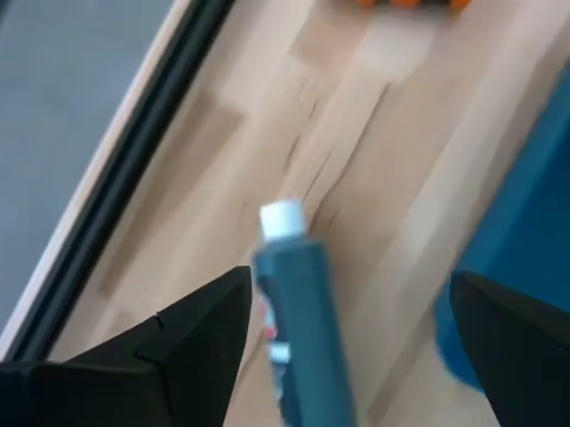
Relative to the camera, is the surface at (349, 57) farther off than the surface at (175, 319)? Yep.
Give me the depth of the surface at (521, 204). 201 mm.
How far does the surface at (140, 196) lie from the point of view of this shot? 297 mm.
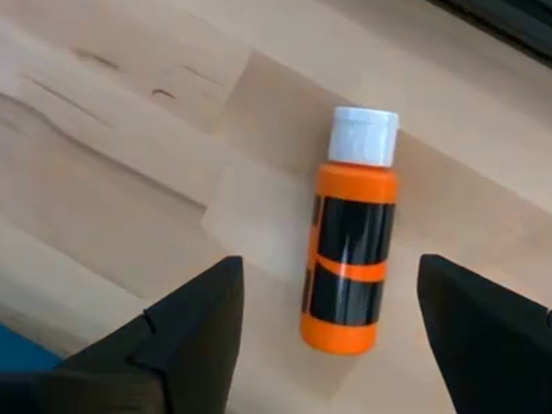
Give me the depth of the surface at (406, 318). 208 mm.
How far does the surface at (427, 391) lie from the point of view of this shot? 212 mm.
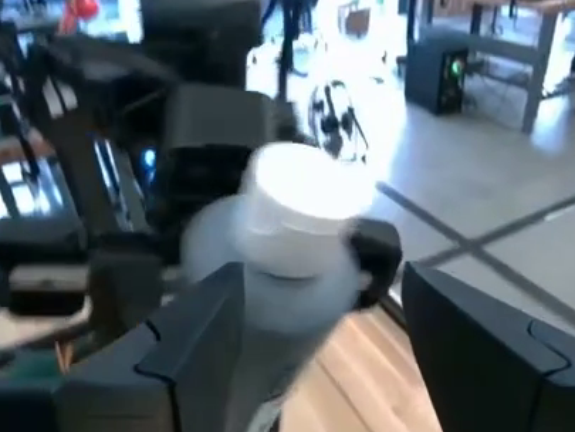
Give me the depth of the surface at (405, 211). 2524 mm.
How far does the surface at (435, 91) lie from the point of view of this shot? 3504 mm.
